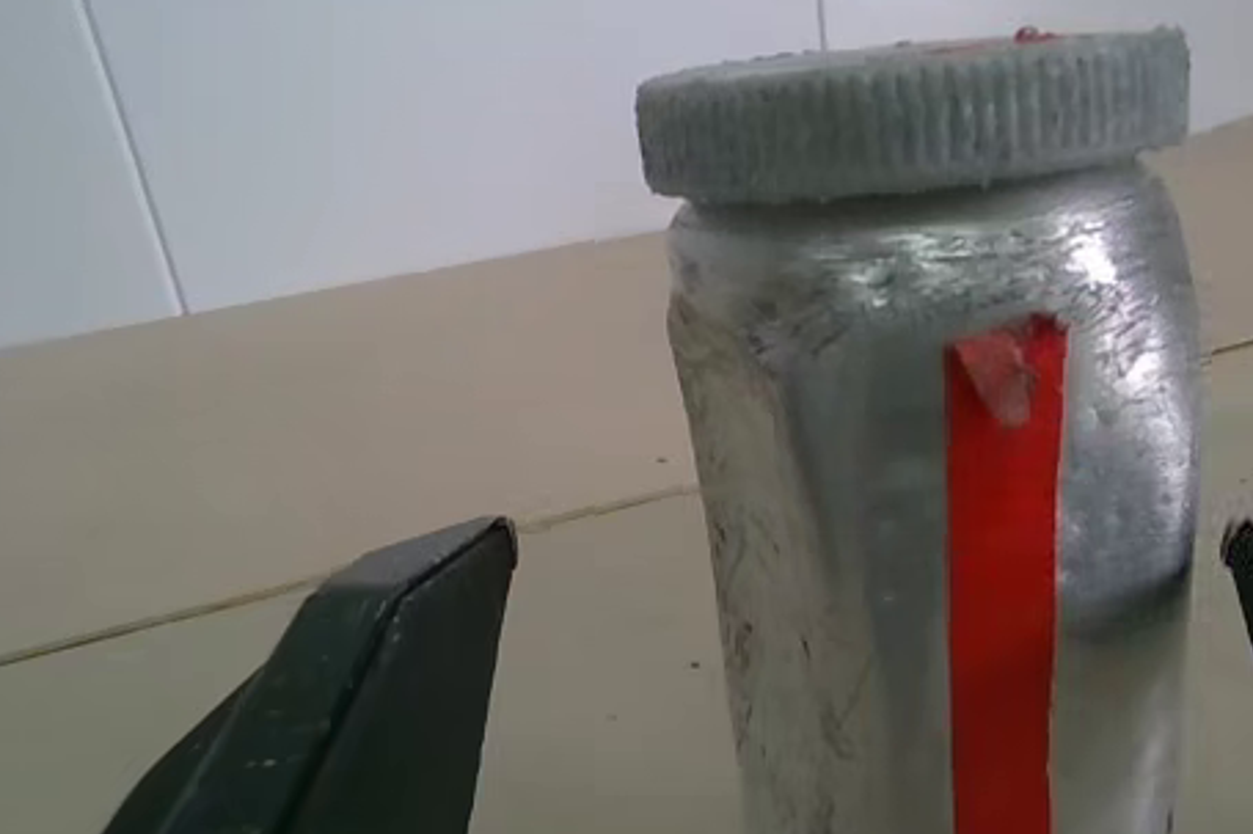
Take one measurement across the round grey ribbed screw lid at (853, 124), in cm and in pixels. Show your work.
Real size ≈ 4.7 cm
Opposite edges: (639, 145), (1187, 92)
Size in pixels = √((1187 - 639)² + (145 - 92)²) = 551 px
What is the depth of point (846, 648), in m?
0.095
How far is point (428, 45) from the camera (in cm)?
59.7
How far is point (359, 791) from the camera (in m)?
0.065
